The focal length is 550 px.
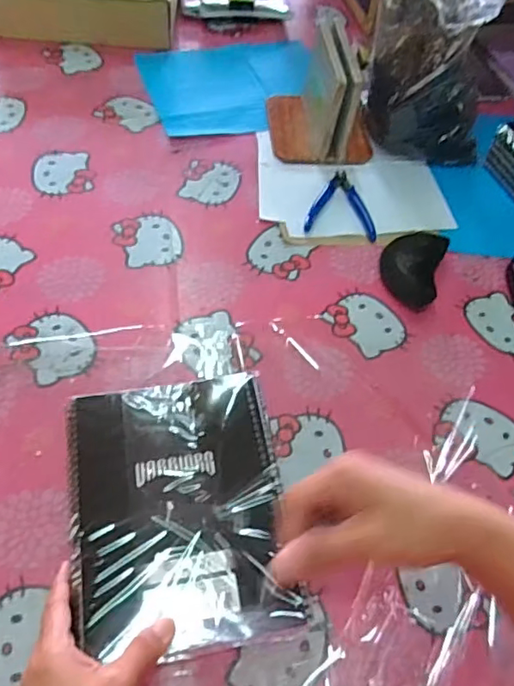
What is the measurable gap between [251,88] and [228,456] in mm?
605

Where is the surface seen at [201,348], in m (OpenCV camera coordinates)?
(-0.056, 0.006, 0.552)

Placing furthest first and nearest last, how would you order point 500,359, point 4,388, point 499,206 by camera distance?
point 499,206, point 500,359, point 4,388

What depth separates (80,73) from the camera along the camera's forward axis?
2.606ft

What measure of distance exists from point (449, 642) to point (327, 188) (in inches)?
20.04

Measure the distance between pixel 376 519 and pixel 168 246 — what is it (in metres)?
0.419

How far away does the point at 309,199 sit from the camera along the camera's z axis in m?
0.681

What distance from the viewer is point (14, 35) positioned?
2.708 ft

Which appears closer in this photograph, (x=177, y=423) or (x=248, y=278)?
(x=177, y=423)

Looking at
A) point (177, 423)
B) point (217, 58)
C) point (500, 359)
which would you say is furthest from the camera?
point (217, 58)

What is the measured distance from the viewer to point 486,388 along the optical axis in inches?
21.83

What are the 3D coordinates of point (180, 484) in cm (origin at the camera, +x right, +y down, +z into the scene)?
(-5.8, 10.7, 41.6)

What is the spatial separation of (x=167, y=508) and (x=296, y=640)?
143 mm

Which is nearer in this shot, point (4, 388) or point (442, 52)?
point (4, 388)

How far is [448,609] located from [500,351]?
0.271 metres

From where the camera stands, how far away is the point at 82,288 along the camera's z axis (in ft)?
1.916

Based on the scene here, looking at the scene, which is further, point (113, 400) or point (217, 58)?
point (217, 58)

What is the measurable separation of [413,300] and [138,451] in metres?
0.340

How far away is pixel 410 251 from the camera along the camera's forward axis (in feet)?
2.026

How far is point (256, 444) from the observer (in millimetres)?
438

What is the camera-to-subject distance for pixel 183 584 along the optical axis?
14.96 inches

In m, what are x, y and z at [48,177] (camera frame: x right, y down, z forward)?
(-0.253, -0.201, 0.668)

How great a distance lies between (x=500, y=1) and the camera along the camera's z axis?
55.3cm
